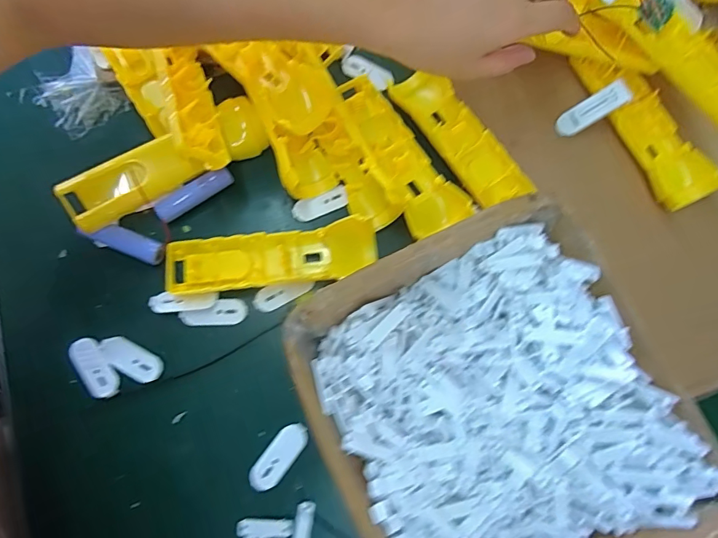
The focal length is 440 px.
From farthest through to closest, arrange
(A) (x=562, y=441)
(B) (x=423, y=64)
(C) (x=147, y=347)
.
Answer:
(C) (x=147, y=347), (B) (x=423, y=64), (A) (x=562, y=441)

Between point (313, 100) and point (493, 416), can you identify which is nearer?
point (493, 416)

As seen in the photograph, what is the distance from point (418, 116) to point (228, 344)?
0.25 m

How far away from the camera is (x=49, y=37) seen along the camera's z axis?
25.3cm

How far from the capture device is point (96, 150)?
38.7 centimetres

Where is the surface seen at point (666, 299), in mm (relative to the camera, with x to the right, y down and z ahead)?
(253, 25, 366)

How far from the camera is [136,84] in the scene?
38.9cm

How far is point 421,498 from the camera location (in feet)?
0.93

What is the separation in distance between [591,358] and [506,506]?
11.1cm

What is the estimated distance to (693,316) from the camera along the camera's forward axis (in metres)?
0.36

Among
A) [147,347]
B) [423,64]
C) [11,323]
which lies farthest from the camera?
[11,323]

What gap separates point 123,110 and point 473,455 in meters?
0.40

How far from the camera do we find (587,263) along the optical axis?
0.29 meters

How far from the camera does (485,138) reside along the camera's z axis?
365mm

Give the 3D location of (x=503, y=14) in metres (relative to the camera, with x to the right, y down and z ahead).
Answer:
(0.093, -0.165, 0.287)

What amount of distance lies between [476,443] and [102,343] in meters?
0.29

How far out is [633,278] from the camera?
376mm

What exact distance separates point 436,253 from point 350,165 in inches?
5.17

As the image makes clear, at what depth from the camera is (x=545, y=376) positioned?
0.944ft

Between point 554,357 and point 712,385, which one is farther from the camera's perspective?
point 712,385

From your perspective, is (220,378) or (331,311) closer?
(331,311)

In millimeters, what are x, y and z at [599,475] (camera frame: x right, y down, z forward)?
(151, 130, 280)
